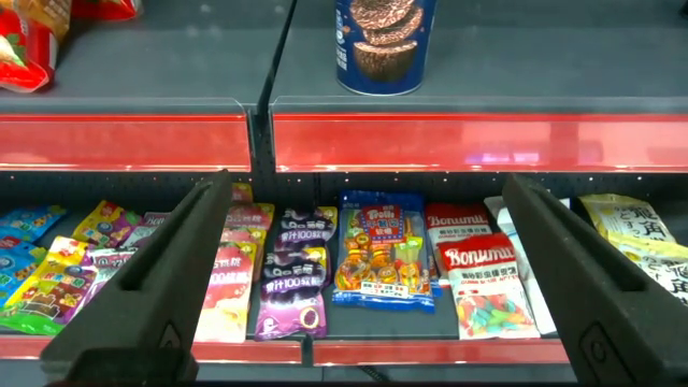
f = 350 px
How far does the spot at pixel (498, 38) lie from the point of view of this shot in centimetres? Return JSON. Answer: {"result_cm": 32.8}
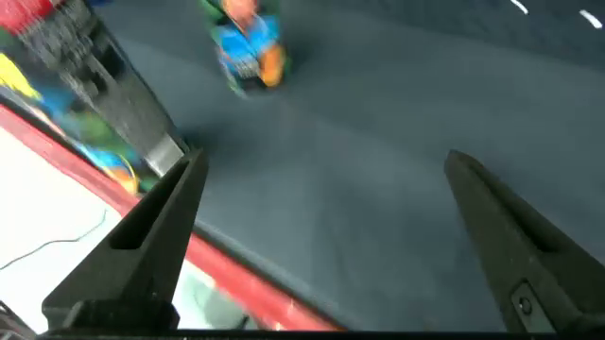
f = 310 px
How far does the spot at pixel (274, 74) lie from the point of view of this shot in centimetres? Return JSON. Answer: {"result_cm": 28.6}
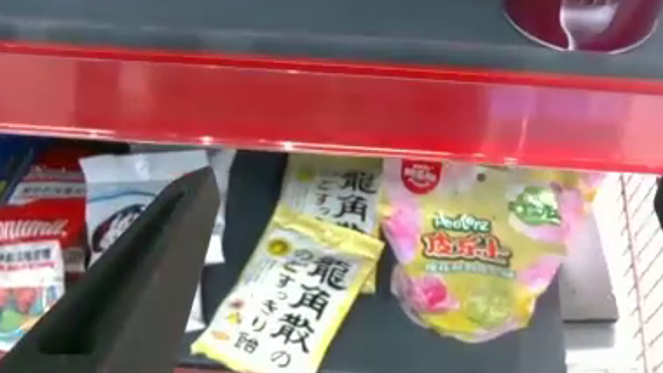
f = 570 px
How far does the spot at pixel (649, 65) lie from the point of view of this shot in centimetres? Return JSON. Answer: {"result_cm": 21.7}
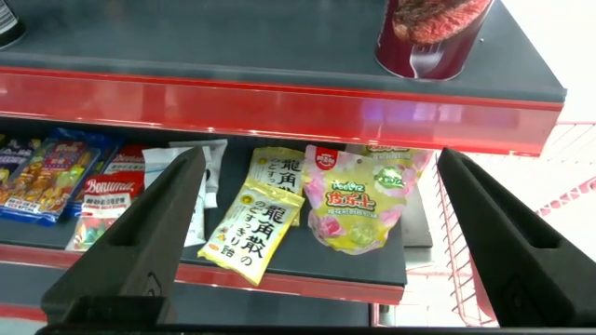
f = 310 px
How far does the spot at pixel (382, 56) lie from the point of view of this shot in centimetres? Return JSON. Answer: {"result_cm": 22.6}
